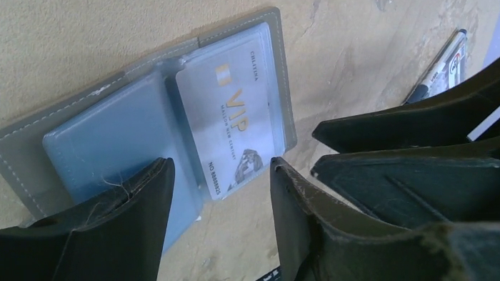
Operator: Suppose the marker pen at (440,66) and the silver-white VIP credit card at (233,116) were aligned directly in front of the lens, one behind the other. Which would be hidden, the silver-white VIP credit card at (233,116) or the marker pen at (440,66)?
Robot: the marker pen
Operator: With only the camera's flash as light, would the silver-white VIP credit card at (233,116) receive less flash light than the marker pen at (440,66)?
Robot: no
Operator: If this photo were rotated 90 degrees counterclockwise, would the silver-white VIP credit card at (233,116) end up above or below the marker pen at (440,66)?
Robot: below
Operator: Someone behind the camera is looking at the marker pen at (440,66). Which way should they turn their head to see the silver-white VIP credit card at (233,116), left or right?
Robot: left
